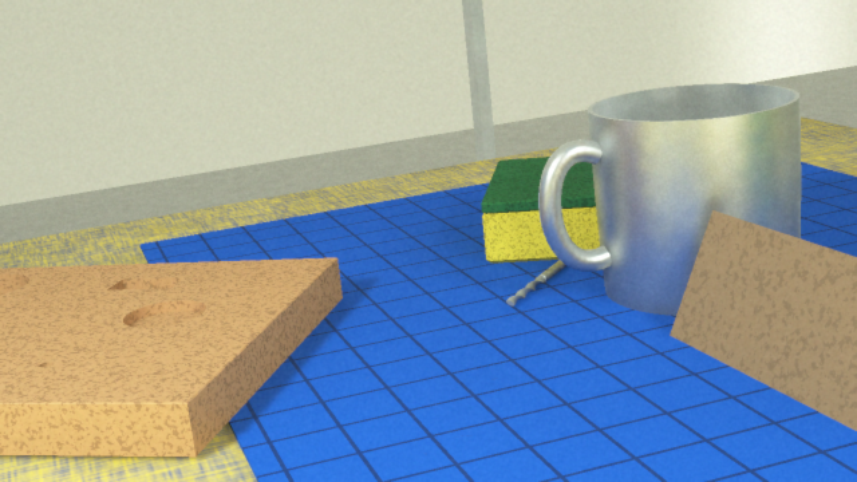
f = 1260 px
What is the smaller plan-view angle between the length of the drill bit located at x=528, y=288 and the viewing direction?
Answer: About 30 degrees
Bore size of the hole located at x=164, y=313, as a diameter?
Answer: About 0.036 m
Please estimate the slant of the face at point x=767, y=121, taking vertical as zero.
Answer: About 0 degrees
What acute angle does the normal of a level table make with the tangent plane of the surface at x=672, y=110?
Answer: About 0 degrees
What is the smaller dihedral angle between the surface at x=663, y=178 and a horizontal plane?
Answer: About 89 degrees
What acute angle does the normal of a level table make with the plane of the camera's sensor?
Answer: About 15 degrees
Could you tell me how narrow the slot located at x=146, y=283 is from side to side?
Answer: About 0.017 m
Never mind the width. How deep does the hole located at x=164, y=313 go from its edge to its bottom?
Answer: About 0.005 m
